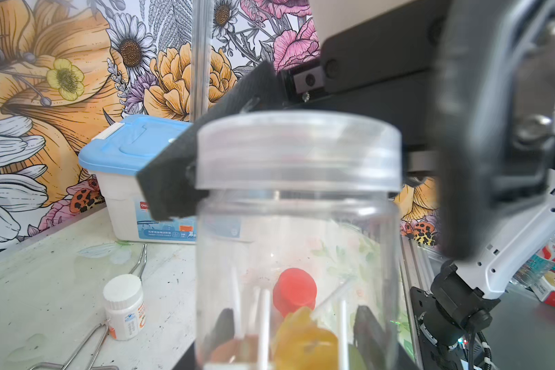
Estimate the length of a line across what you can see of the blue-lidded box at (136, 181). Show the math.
Physical span: about 26.2 cm
Edge pixels: (132, 115), (140, 241)
Span in pixels = sqrt((140 - 132)^2 + (241 - 115)^2) = 126 px
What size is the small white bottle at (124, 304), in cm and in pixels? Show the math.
Physical span: about 9.1 cm
Edge pixels: (120, 275), (129, 338)
Span in pixels = sqrt((129 - 120)^2 + (338 - 275)^2) = 64 px
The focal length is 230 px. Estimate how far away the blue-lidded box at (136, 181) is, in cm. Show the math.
Distance = focal length * physical span / span in pixels = 230 * 26.2 / 126 = 47.8 cm
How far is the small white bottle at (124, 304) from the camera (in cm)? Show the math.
Distance = focal length * physical span / span in pixels = 230 * 9.1 / 64 = 32.7 cm
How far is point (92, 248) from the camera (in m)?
0.443
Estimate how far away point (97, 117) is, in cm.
50.1
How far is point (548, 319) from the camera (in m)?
0.582
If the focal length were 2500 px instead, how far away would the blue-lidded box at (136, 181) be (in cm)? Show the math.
Distance = focal length * physical span / span in pixels = 2500 * 26.2 / 126 = 519.8 cm
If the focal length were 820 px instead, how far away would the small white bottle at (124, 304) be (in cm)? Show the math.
Distance = focal length * physical span / span in pixels = 820 * 9.1 / 64 = 116.6 cm
